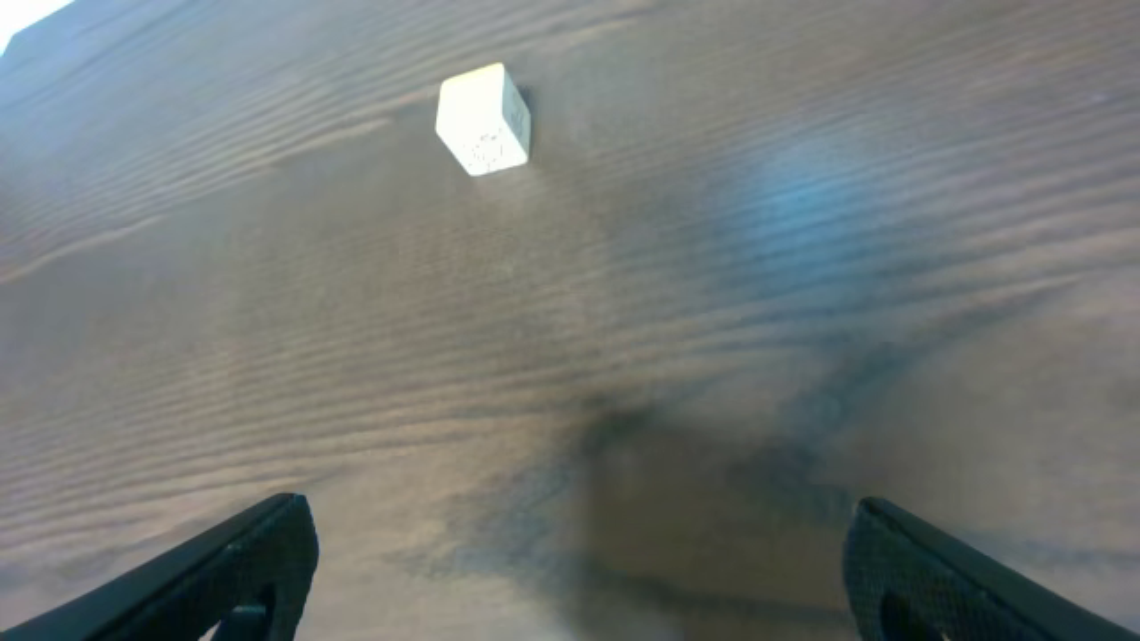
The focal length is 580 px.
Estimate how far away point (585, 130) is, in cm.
25.2
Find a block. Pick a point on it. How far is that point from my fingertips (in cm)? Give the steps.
Where the fingertips would meet: at (568, 526), depth ≈ 9.5 cm
Block: at (485, 114), depth ≈ 23.3 cm
Ahead = object depth − fingertip depth = 23.3 − 9.5 = 13.8 cm
Right of the fingertips ≈ -3.5 cm
Down from the fingertips ≈ -11.7 cm
Straight-line distance = √(ahead² + right² + down²) = √(13.8² + (-3.5)² + (-11.7)²) = 18.4 cm
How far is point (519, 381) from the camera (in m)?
0.211
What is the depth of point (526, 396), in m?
0.208
